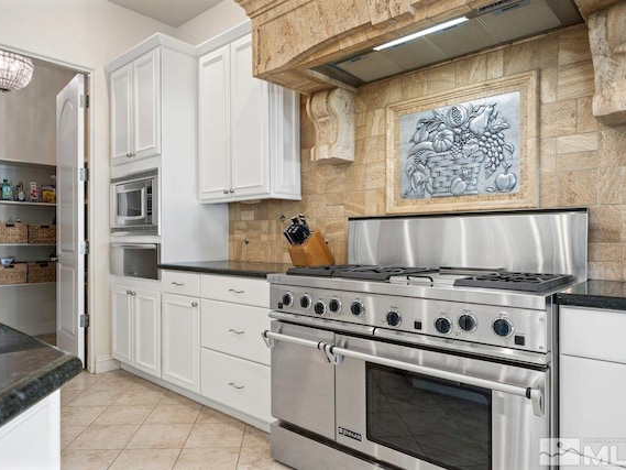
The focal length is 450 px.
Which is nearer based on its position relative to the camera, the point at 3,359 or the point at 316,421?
the point at 3,359

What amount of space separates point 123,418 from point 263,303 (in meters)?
1.20

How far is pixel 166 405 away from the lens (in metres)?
2.87

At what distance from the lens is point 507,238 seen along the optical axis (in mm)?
2077

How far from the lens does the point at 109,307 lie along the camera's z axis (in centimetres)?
364

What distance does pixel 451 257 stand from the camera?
2.24m

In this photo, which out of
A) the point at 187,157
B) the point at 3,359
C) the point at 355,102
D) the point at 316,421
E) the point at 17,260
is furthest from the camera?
the point at 17,260

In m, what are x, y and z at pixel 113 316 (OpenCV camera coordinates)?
(-1.60, 0.65, 3.55)

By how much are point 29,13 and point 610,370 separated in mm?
4087

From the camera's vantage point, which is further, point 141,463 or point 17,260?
point 17,260

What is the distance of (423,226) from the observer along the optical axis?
7.68ft

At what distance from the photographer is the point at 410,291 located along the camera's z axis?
67.5 inches

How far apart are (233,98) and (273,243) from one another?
1026 mm

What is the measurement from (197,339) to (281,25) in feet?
6.14

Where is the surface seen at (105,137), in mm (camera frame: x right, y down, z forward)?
(-1707, -804, 3630)

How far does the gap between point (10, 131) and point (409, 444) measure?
16.3 ft

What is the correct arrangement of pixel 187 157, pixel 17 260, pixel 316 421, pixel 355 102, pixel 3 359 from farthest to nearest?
pixel 17 260
pixel 187 157
pixel 355 102
pixel 316 421
pixel 3 359

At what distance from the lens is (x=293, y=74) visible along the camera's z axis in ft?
7.84

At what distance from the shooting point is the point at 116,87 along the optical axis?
357cm

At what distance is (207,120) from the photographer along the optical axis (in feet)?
10.5

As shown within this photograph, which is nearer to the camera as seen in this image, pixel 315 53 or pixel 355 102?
pixel 315 53

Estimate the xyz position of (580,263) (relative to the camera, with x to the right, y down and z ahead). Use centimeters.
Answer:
(110, 12, 188)

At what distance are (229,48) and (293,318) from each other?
74.6 inches
